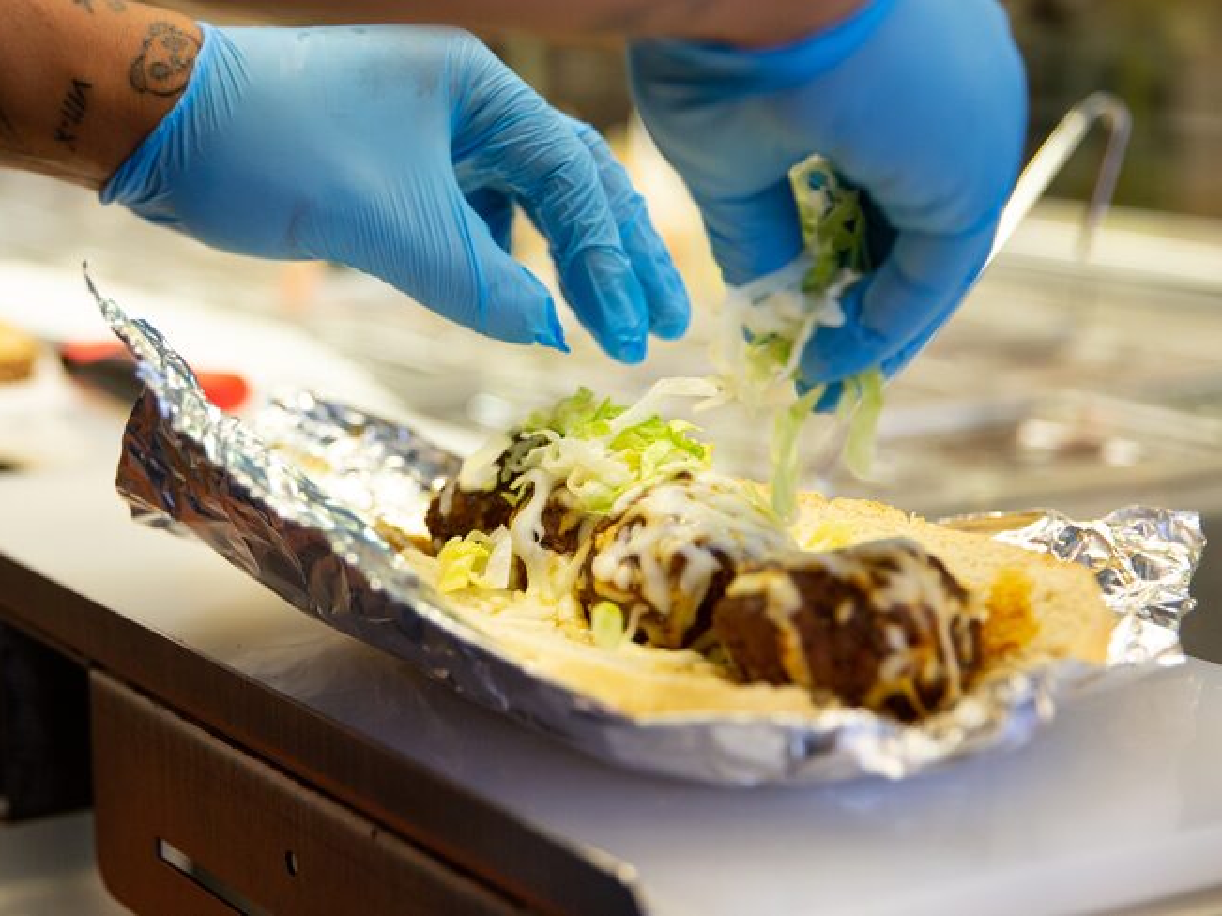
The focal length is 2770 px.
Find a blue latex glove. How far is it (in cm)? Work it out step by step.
Position in the image: (406, 179)
Endpoints: (181, 106), (676, 274)
Apparent span = sqrt((676 - 181)^2 + (274 - 106)^2) = 523 px
Real span ≈ 16.0 cm
Distance = focal length * real span / apparent span = 2770 * 16.0 / 523 = 84.7 cm
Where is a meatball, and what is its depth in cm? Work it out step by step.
Position in the image: (855, 627)
Endpoints: (714, 610), (977, 642)
Apparent span = sqrt((977 - 714)^2 + (642 - 610)^2) = 265 px
Real span ≈ 6.4 cm
Distance = focal length * real span / apparent span = 2770 * 6.4 / 265 = 66.9 cm
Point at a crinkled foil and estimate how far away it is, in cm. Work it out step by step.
Position in the image: (370, 595)
Endpoints: (122, 483), (1181, 656)
Apparent span = sqrt((1181 - 122)^2 + (656 - 483)^2) = 1073 px
Real span ≈ 28.0 cm
Distance = focal length * real span / apparent span = 2770 * 28.0 / 1073 = 72.3 cm
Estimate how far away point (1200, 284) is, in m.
1.393
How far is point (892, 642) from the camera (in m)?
0.667
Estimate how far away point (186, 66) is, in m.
0.857
